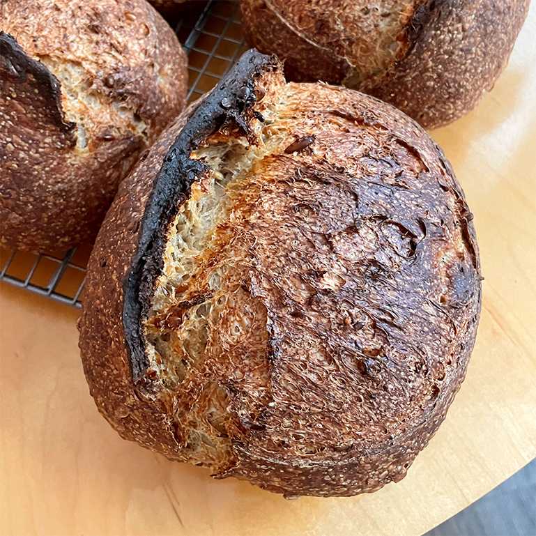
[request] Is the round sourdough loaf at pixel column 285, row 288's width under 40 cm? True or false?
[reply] True.
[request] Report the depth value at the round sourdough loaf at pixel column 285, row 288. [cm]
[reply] 46.8 cm.
